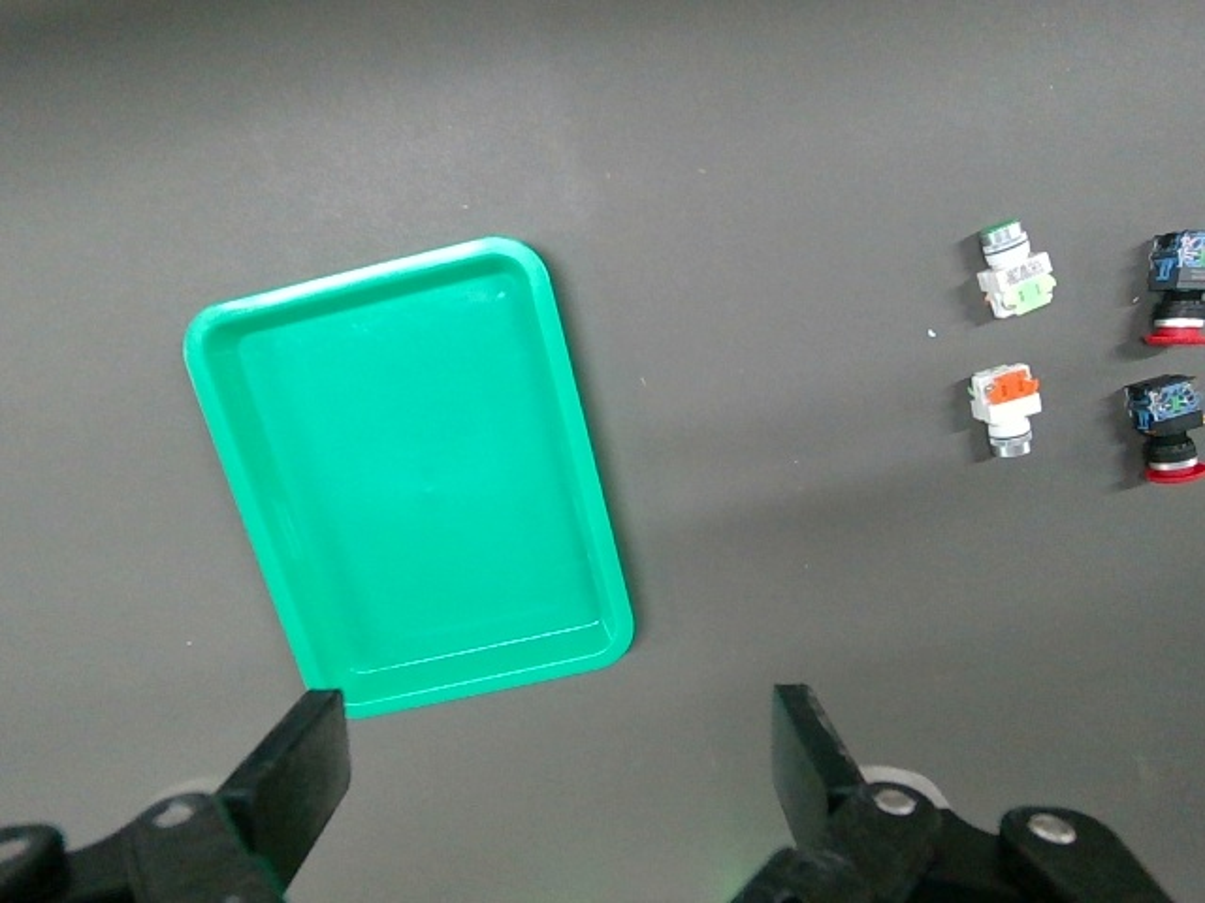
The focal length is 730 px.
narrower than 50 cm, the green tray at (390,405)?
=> yep
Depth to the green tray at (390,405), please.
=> ~54.4 cm
